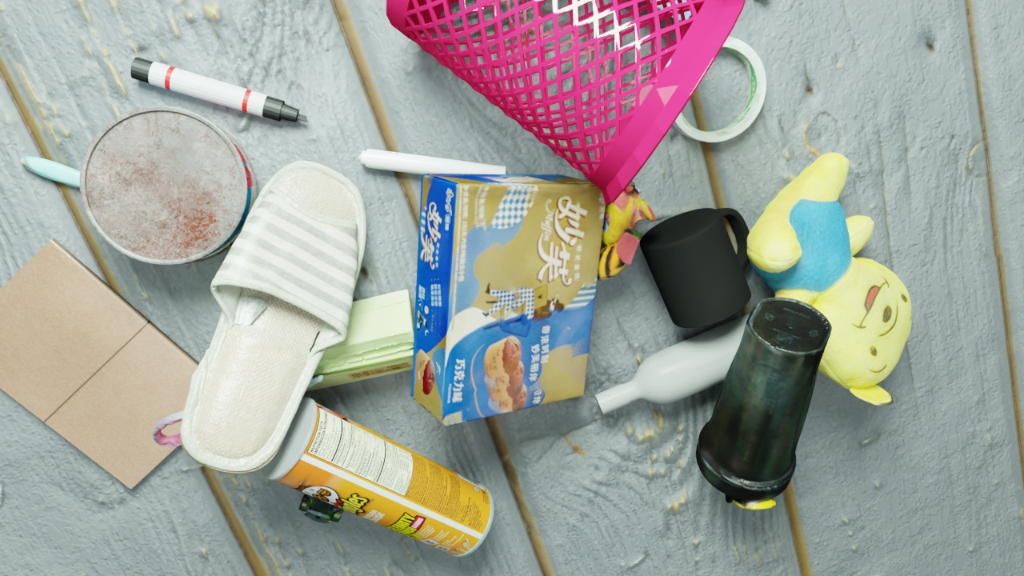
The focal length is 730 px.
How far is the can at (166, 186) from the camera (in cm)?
62.2
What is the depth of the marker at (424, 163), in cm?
66.7
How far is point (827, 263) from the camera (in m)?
0.662
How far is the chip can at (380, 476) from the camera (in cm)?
68.3
